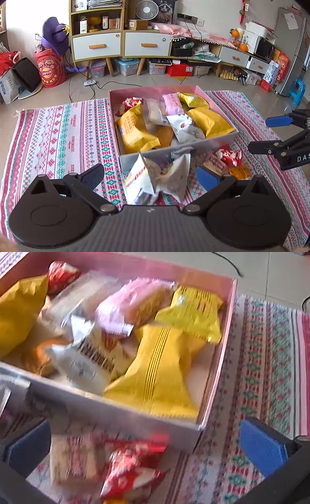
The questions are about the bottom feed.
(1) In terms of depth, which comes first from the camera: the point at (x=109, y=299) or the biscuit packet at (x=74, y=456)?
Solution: The biscuit packet at (x=74, y=456).
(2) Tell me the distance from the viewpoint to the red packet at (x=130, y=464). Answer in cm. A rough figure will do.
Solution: 22 centimetres.
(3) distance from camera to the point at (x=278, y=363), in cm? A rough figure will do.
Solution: 33 centimetres.
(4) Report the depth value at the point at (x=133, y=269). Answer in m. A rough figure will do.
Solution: 0.37 metres.
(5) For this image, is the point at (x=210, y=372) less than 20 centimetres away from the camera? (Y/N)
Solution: N.
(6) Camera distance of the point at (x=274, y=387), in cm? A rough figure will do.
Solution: 31 centimetres.
